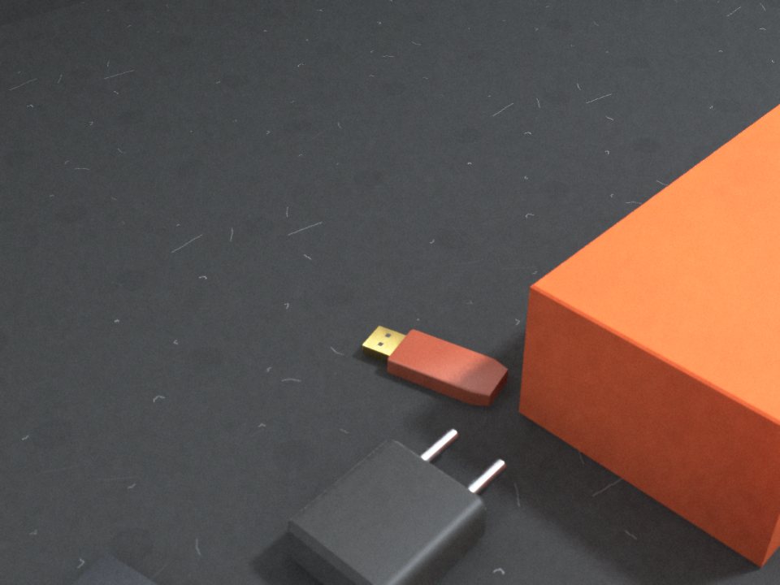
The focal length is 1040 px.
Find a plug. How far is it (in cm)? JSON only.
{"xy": [438, 365], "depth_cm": 36.0}
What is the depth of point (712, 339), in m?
0.295
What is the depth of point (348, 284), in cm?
40.5
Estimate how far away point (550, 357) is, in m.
0.325
